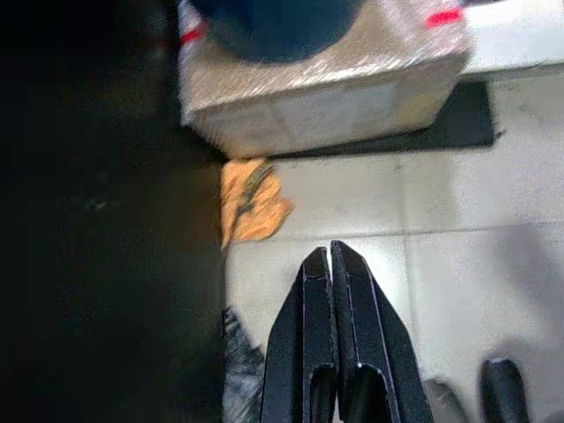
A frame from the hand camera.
In the comparison between the point at (258, 58) and the point at (254, 199), the closer to the camera is the point at (258, 58).
distance from the point at (231, 297) to the point at (473, 300) is roughly 18.9 inches
Along the optical axis, the point at (473, 300) lies beyond the point at (377, 346) by 24.0 inches.
In the real scene, the point at (258, 58) and the point at (254, 199) are separated by 12.9 inches, point to point.
The estimated depth of the point at (332, 127) from the camera is 25.8 inches.
The estimated distance from the point at (292, 362) to the point at (377, 346) is 0.7 inches.
The point at (231, 297) is at a depth of 30.1 inches.
The camera is separated from the point at (292, 362) by 2.8 inches.
